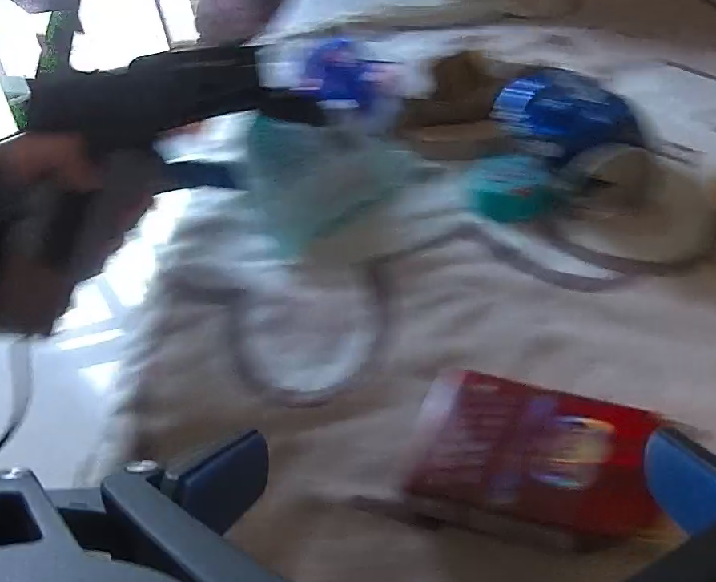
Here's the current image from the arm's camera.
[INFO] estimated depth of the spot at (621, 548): 16.8 cm.
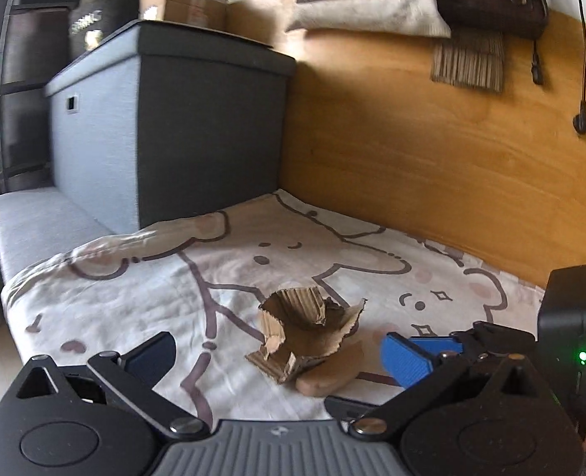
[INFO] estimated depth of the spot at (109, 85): 42.2 cm.
